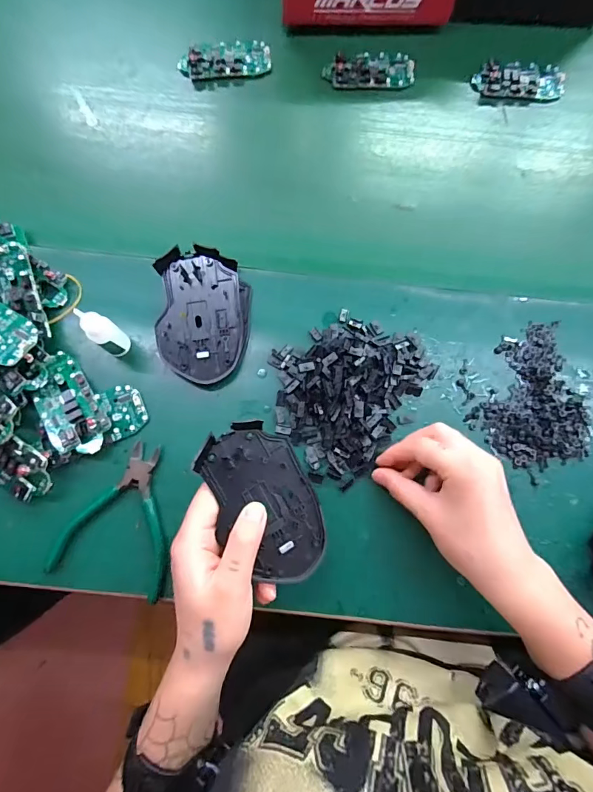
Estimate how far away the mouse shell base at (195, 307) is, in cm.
36.6
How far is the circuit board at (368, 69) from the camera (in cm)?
45.0
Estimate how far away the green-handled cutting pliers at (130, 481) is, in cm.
34.2
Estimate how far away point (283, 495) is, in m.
0.285
